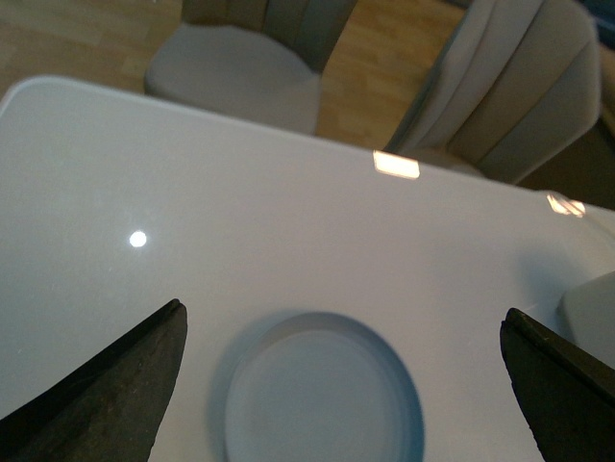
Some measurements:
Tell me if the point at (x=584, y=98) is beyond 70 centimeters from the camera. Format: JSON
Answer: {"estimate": true}
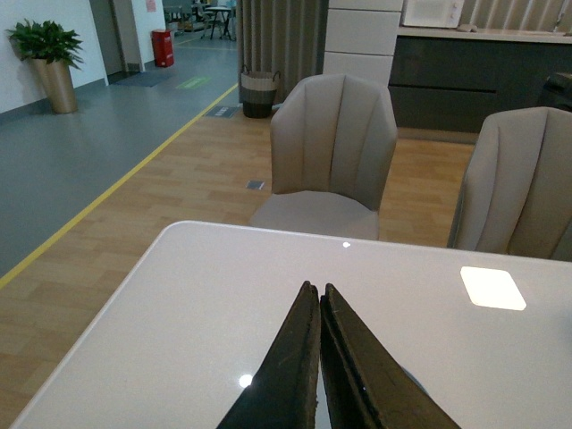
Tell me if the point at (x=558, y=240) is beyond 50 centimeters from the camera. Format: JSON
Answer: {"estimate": true}
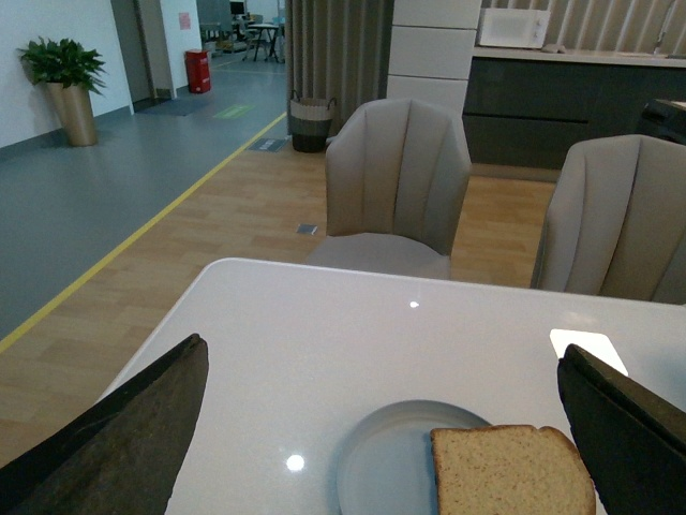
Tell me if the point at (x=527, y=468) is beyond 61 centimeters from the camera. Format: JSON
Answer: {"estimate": false}
